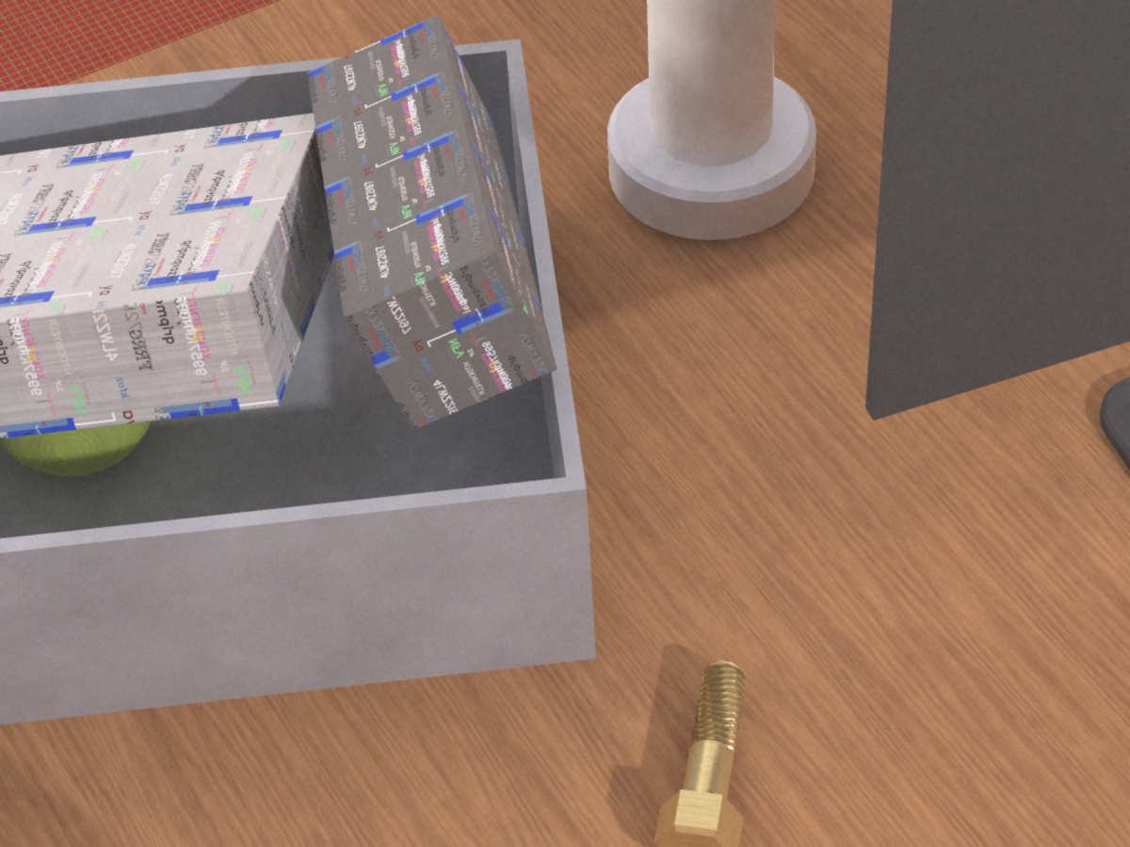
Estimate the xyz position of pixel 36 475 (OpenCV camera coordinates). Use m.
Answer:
(-0.260, 0.026, 1.256)

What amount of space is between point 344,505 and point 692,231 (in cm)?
33.6

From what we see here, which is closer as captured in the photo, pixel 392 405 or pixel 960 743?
pixel 960 743

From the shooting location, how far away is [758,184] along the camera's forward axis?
1328 mm

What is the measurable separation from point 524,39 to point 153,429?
34.8cm

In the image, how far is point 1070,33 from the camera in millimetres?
942

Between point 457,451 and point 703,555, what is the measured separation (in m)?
0.137

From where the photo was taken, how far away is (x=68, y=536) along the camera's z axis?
1.076 metres

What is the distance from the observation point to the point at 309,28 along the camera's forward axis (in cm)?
148.3

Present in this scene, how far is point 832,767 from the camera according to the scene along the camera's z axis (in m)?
1.125

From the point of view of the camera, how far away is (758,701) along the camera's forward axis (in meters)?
1.151

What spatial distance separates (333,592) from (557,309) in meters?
0.164

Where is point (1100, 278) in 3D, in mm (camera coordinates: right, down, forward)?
(221, -60, 1051)

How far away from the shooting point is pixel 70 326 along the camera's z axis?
3.551 ft

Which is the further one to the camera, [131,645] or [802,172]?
[802,172]

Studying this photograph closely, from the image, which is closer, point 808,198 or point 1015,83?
point 1015,83

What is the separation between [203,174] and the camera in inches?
46.69
